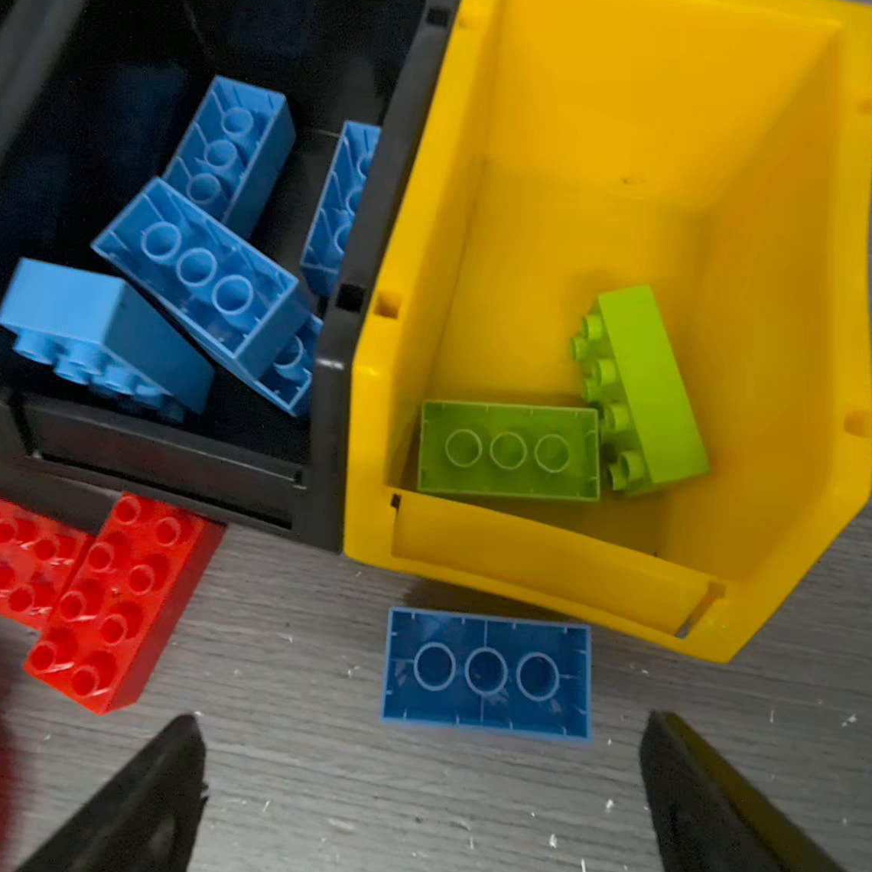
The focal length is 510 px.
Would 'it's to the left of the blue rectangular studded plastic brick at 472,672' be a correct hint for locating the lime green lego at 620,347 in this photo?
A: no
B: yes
A
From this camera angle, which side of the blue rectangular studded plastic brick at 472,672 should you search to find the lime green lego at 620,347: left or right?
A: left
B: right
B
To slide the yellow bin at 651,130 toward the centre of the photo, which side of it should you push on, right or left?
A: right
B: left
A
